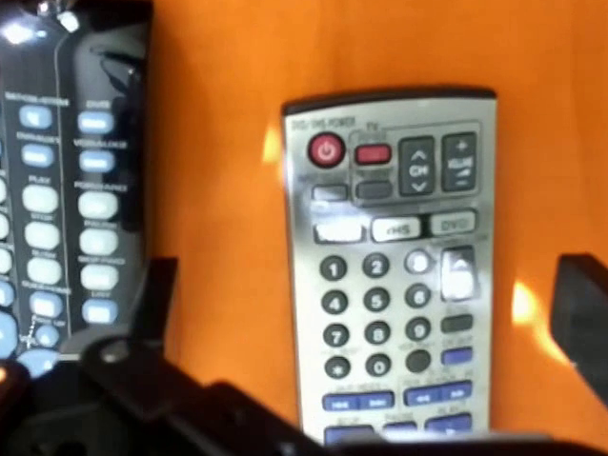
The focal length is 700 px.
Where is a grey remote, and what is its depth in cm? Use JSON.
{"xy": [389, 241], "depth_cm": 17.0}
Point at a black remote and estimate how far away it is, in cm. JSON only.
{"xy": [53, 156], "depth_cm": 16.3}
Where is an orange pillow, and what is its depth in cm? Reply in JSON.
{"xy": [235, 12], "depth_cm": 17.3}
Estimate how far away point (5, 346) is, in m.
0.180
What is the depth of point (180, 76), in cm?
17.6
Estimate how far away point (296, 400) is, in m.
0.185
